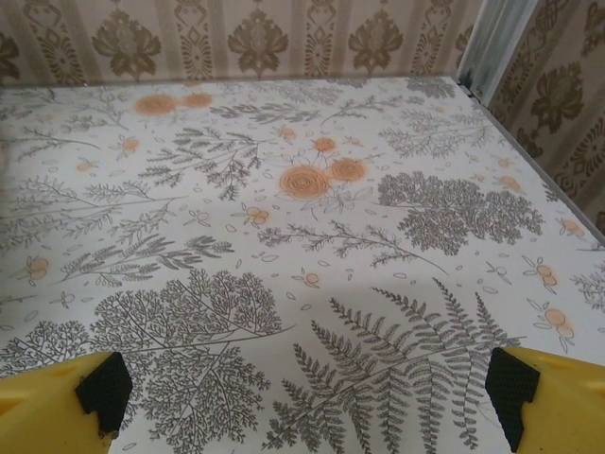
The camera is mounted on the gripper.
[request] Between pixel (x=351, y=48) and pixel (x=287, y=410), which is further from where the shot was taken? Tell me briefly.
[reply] Pixel (x=351, y=48) is further.
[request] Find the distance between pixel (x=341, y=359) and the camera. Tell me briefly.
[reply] Close to 20.6 centimetres.
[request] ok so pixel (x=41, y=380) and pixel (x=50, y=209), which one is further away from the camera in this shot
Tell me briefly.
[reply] Pixel (x=50, y=209) sits farther back.
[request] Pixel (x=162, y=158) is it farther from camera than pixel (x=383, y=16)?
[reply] no
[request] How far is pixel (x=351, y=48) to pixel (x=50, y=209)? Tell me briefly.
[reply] Looks like 35.9 centimetres.
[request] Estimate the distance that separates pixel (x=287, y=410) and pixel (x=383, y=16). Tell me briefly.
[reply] I get 41.9 centimetres.
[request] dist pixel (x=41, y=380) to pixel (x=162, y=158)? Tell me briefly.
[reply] Looks like 26.2 centimetres.
